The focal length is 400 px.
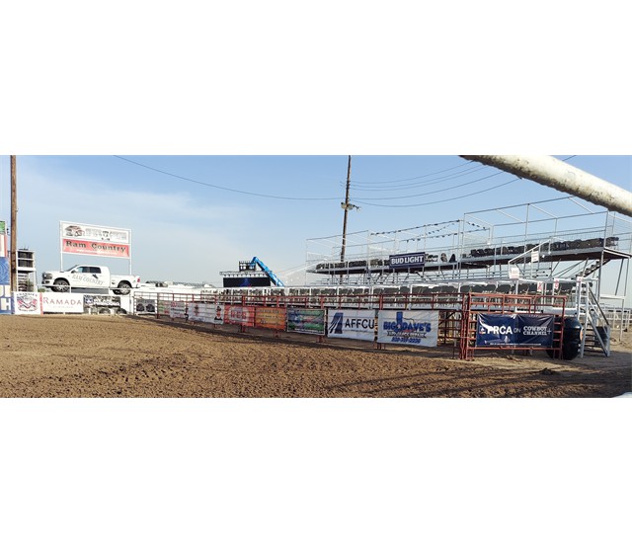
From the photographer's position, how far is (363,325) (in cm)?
1362

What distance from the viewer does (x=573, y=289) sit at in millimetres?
16062

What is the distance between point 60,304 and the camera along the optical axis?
2652cm

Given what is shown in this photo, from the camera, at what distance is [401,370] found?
29.3ft

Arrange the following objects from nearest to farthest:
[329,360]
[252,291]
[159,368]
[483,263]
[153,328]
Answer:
[159,368], [329,360], [153,328], [483,263], [252,291]

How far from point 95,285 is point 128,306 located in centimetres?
291

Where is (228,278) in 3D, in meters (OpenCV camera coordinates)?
(-9.14, 0.26, 41.66)

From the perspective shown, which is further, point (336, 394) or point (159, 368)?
point (159, 368)

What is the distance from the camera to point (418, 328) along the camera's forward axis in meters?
12.0

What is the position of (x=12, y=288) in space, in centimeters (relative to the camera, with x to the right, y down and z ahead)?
(-2048, 83, 2686)

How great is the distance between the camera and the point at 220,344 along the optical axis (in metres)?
13.5

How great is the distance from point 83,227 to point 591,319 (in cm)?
3417

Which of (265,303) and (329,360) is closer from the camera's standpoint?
(329,360)

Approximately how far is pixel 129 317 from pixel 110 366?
2039 centimetres

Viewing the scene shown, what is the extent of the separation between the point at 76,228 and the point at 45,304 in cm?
807

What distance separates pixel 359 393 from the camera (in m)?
6.75

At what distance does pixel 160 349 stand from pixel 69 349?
237 cm

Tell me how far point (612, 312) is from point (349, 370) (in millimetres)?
21941

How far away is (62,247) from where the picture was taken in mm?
30719

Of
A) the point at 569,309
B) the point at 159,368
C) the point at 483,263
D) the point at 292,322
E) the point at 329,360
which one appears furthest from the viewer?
the point at 483,263

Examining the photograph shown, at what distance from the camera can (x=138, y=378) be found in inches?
297

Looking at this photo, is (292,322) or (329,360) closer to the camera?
(329,360)

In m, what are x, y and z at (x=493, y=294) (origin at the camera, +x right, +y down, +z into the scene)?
(5.13, 0.53, 11.52)
